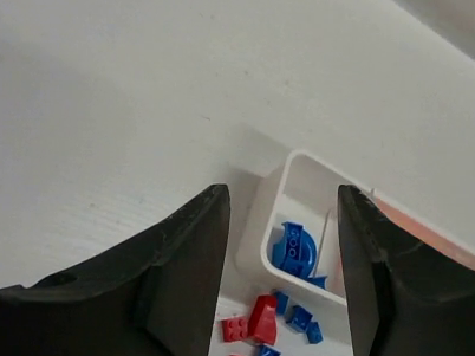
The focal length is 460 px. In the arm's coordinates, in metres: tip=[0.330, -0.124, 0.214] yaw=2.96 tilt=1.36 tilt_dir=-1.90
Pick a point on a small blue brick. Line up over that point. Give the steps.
Small blue brick: at (300, 317)
Spot straight below the gripper: (117, 276)
Error right in the picture ≈ 0.143 m
Error up in the picture ≈ -0.021 m
Picture right, in the arm's axes = (cos(yaw), sin(yaw)) = (cos(2.96), sin(2.96)) = (-0.984, 0.181)
Picture up, in the arm's axes = (-sin(yaw), cos(yaw)) = (-0.181, -0.984)
Move = error right × picture right + error up × picture up = 0.143 × (-0.984, 0.181) + (-0.021) × (-0.181, -0.984) = (-0.137, 0.047) m
Goal = tip + move = (0.330, -0.124) + (-0.137, 0.047) = (0.193, -0.077) m
Distance to move = √((-0.137)² + 0.047²) = 0.145 m
Lined up to begin with (within 0.02 m)? 0.145 ≥ 0.02, so no
